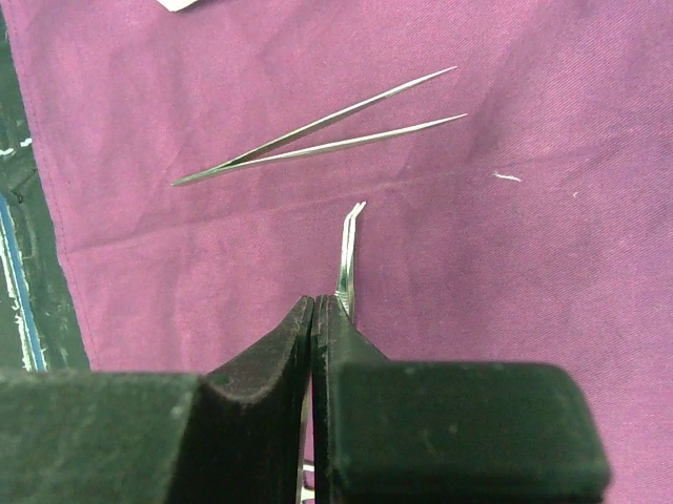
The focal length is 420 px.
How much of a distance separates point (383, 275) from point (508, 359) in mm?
58

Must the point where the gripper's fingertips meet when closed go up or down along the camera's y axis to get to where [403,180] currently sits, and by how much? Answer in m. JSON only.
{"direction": "up", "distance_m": 0.046}

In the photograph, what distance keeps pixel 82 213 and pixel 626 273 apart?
0.25m

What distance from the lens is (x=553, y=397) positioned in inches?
1.28

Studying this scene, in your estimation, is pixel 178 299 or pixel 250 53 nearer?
pixel 250 53

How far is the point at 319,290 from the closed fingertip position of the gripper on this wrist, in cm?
3.1

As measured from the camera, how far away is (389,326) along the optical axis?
0.566ft

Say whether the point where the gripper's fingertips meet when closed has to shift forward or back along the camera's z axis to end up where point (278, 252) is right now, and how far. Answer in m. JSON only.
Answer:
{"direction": "forward", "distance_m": 0.035}

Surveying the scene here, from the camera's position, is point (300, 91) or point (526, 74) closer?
point (526, 74)

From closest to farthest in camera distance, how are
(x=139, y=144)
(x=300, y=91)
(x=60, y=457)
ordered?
(x=60, y=457)
(x=300, y=91)
(x=139, y=144)

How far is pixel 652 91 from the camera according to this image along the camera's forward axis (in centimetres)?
13.0

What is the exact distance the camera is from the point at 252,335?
0.20 metres

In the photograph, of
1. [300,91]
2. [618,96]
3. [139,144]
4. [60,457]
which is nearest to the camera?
[60,457]

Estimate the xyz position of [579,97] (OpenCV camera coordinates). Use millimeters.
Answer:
(81, -53, 136)

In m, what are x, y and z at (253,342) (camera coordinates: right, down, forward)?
(-0.019, 0.020, 0.095)

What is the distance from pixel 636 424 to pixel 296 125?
162 mm

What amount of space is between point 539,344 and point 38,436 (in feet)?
0.52

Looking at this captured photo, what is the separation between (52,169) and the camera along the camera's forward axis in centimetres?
22.2

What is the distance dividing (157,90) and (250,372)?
0.553 ft

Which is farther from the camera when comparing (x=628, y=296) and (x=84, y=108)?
(x=84, y=108)

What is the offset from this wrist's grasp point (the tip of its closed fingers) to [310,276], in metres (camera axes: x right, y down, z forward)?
(-0.003, -0.008, 0.032)

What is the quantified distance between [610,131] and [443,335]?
0.09m

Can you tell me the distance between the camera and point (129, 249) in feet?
0.70

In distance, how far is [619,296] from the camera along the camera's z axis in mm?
142

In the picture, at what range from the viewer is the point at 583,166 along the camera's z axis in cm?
14.0

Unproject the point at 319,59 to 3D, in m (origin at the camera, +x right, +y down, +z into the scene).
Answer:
(-0.007, -0.079, 0.165)

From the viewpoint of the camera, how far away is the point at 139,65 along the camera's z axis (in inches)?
7.68
